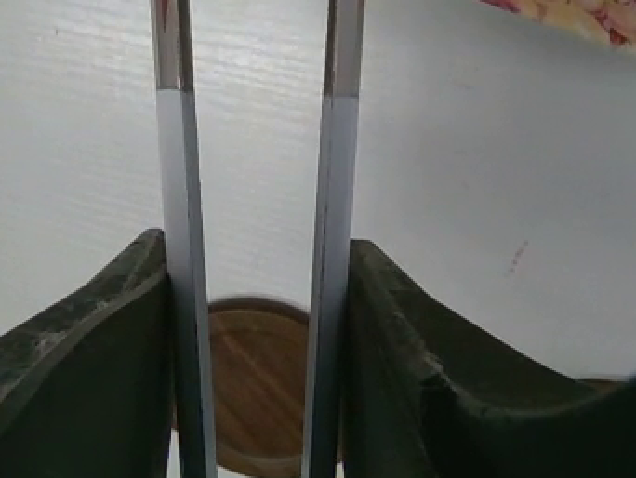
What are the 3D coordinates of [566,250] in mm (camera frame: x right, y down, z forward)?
(85, 3, 259)

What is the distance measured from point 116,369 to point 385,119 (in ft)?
0.576

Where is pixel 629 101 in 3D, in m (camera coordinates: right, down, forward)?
(0.097, -0.043, 0.230)

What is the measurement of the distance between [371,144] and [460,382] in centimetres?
18.2

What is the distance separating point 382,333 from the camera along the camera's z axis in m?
0.093

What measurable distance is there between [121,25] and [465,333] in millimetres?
192

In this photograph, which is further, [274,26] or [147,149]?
[147,149]

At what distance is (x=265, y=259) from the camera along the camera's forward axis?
0.280 meters

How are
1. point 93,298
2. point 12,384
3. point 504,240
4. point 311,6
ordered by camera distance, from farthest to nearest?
point 504,240, point 311,6, point 93,298, point 12,384

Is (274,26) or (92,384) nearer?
(92,384)

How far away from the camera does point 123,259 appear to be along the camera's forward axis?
12.1 centimetres

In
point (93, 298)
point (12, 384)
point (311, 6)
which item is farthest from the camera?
point (311, 6)

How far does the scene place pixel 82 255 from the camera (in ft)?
0.963

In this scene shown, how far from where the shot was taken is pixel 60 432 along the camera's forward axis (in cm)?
6.3

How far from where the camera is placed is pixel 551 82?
230 millimetres

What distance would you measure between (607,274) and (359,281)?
0.174m

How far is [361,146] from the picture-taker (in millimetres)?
251

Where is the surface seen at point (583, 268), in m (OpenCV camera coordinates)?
(0.091, 0.010, 0.261)

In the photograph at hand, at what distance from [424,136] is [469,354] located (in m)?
0.168

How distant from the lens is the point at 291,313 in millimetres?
289

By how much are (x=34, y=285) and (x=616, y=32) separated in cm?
24.0

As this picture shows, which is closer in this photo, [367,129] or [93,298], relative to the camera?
[93,298]

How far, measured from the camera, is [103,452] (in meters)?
0.079
